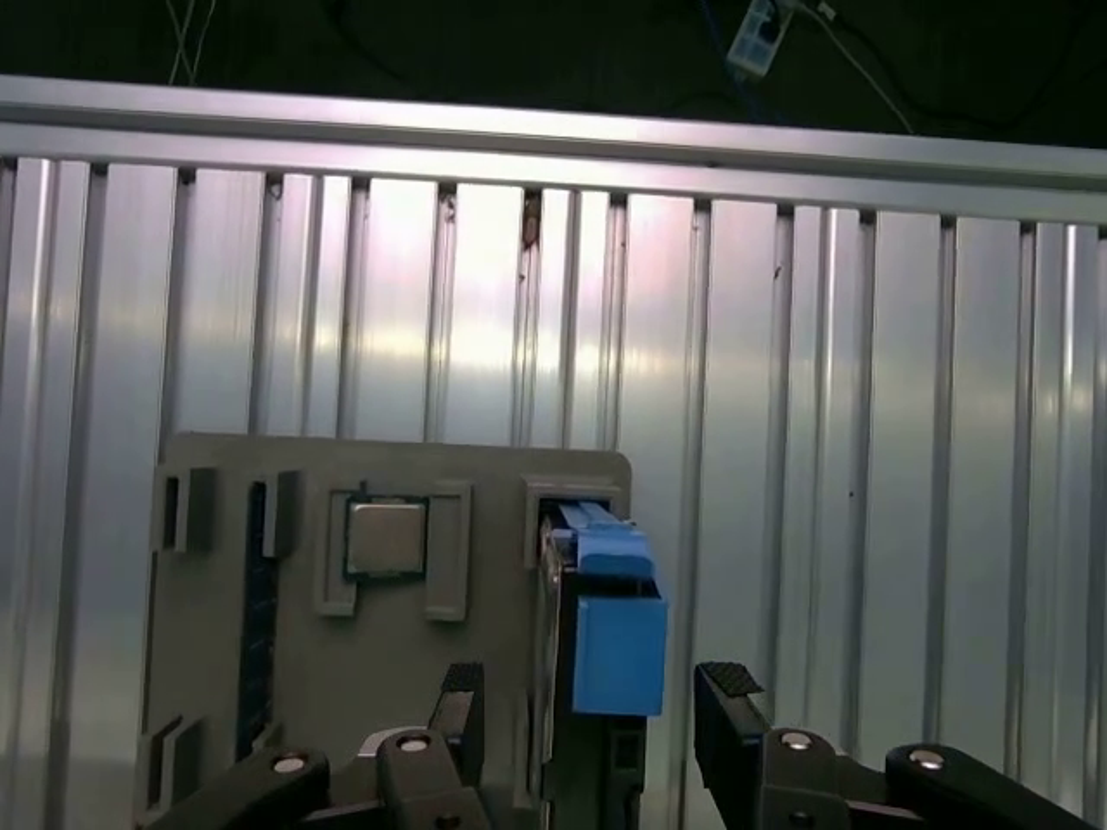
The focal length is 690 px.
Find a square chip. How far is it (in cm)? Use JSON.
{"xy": [384, 536], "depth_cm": 29.5}
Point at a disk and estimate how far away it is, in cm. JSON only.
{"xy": [606, 638], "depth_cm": 15.5}
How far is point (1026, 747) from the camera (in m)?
0.321
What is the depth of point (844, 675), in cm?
31.9
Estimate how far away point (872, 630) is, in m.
0.320
